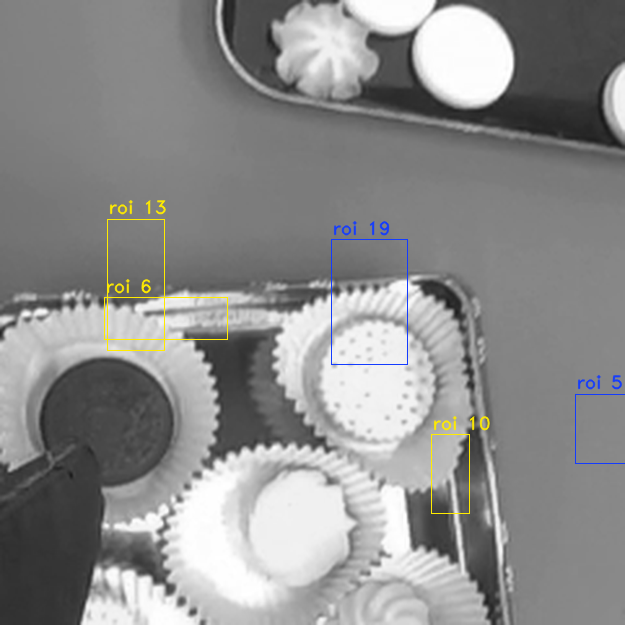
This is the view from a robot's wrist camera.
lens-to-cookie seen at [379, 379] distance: 390mm
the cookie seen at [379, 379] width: 48mm
